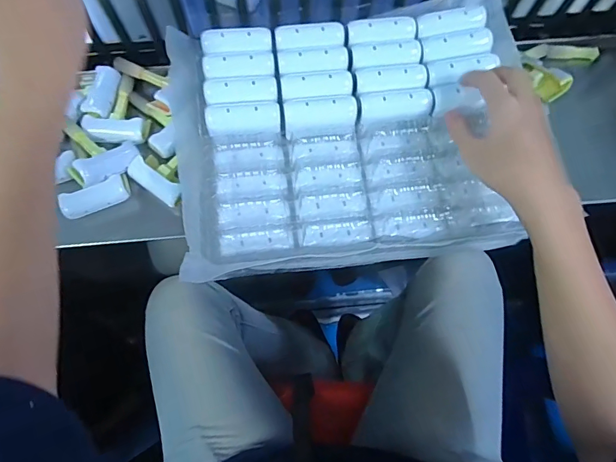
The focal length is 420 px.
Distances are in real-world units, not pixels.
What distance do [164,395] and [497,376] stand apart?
47.0 cm

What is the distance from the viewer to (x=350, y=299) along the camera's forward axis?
51.83 inches

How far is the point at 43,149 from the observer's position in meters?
0.316

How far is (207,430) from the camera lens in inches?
20.95

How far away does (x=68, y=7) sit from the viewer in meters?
0.333

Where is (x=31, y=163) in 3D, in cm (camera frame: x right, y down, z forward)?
(-20.5, -5.0, 30.6)

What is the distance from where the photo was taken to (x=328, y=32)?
18.29 inches

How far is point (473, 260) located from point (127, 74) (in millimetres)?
564

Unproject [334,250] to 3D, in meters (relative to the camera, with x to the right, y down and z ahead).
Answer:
(0.028, 0.021, 0.439)

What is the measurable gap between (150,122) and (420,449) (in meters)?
0.542

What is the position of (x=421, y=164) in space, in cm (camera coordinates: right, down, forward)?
(12.3, -7.2, 45.2)

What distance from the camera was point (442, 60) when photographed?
0.458 m

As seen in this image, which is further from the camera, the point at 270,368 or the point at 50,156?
the point at 270,368

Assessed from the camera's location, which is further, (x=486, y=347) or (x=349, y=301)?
(x=349, y=301)

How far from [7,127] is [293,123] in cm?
25.0

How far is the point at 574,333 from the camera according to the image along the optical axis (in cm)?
34.6

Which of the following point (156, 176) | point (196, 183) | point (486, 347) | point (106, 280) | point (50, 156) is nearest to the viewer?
point (50, 156)

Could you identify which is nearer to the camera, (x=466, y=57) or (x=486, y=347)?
(x=466, y=57)

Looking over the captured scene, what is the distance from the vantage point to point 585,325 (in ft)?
1.112

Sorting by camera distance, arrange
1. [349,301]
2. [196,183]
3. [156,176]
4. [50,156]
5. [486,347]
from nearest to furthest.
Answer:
[50,156]
[196,183]
[156,176]
[486,347]
[349,301]

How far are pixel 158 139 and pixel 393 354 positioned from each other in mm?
435

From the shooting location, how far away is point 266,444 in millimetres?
506

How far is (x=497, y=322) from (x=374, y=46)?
42.3 cm
